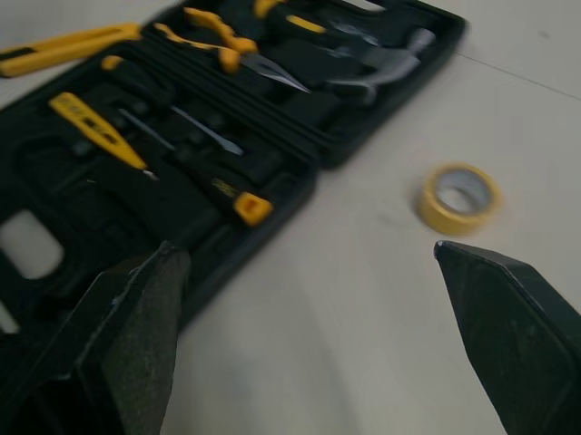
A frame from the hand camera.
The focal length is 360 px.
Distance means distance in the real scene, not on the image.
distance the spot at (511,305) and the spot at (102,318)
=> Just about 74 millimeters.
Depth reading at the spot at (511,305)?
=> Its depth is about 68 millimeters.
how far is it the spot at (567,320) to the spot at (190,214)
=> Around 193 millimeters.
